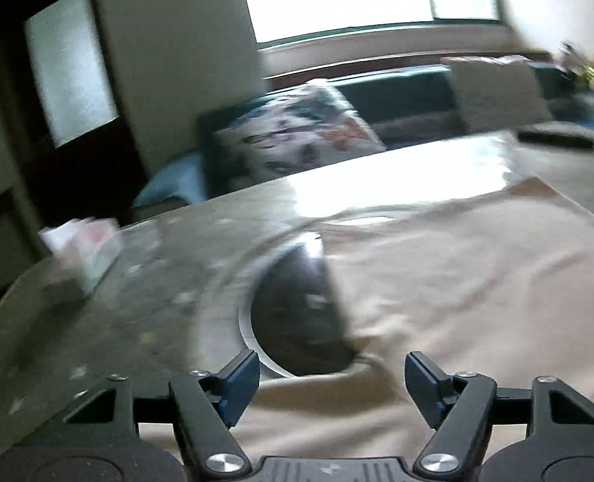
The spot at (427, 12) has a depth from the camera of 235.8 centimetres.
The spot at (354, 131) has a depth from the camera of 159.4 centimetres.
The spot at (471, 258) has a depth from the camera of 29.7 centimetres.
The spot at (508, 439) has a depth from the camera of 15.2 centimetres.
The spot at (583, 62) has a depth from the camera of 168.5 centimetres.
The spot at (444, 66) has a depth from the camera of 181.3 centimetres.
